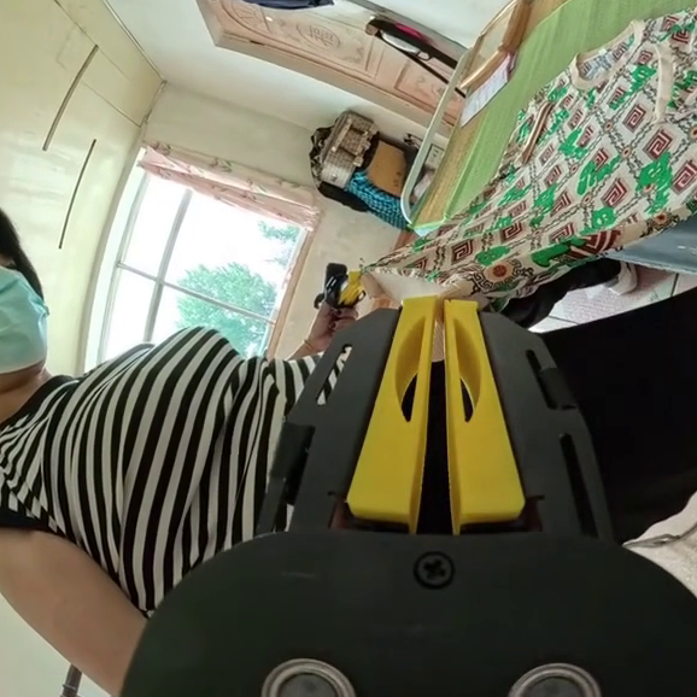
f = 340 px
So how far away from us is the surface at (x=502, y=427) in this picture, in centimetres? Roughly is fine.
7 cm
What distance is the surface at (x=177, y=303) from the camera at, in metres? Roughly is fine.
3.47 m
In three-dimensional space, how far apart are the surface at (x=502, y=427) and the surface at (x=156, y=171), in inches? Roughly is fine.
147 in
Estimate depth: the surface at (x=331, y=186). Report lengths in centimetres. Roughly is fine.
286 cm
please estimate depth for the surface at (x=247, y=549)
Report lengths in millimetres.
56 mm
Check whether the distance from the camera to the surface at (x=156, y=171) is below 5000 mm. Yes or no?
Yes
